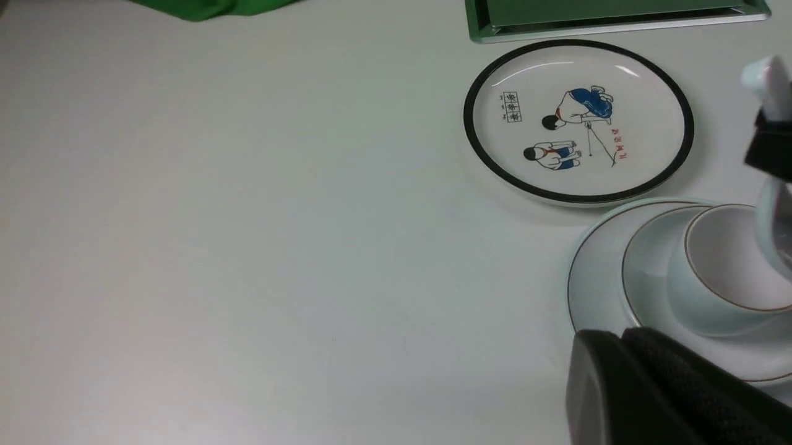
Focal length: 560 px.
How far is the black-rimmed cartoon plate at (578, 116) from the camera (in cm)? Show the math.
True span ≈ 18.9 cm
Edges: (464, 122), (692, 122)
Apparent span = 692 - 464 = 228 px
Distance = focal length * true span / apparent span = 560 * 18.9 / 228 = 46.4 cm
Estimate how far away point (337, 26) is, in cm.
60.5
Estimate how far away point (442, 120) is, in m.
0.519
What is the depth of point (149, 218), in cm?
48.8
